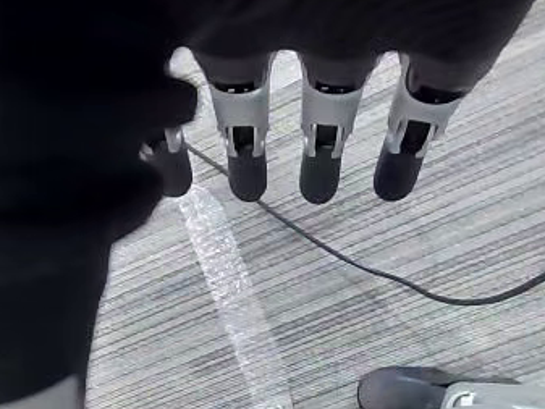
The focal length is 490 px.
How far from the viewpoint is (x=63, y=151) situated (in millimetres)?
54

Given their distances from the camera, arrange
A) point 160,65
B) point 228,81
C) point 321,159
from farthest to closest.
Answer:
point 321,159 → point 228,81 → point 160,65

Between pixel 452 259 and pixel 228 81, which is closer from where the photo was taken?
pixel 228 81

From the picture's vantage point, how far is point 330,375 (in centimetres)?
63.1

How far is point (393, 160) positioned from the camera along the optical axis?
0.176 metres

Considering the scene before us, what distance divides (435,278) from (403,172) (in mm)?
496

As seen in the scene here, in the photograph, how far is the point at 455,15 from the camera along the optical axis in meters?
0.085

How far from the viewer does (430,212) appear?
66.1 cm

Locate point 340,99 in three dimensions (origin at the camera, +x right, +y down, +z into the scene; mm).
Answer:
(19, -29, 146)

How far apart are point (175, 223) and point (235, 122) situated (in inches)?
23.86

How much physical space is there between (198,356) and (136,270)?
16.7cm

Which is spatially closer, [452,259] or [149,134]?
[149,134]

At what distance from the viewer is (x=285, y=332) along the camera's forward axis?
66.1 centimetres

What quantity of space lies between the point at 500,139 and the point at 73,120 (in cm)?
69.3

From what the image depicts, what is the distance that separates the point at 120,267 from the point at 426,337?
18.15 inches

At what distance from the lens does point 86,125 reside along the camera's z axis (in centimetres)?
5.5

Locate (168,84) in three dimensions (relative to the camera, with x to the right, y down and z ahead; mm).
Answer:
(-13, -15, 65)

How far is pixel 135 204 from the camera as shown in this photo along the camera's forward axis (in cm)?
6.3

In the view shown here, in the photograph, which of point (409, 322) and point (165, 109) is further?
point (409, 322)

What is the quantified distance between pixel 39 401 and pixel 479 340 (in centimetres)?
62.9

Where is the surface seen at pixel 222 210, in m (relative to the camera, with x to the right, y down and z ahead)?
(-0.075, 0.011, 0.733)

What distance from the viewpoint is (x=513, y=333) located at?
0.596m

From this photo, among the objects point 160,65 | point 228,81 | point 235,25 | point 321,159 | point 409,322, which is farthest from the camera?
point 409,322
